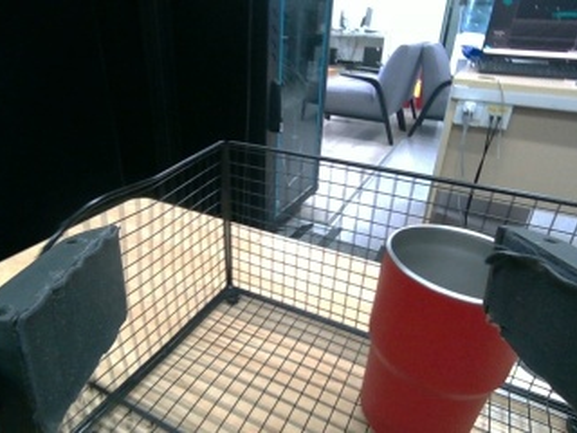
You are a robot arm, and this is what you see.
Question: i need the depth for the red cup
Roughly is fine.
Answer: Estimated at 20 cm.

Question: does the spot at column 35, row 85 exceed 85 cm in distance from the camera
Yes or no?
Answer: Yes

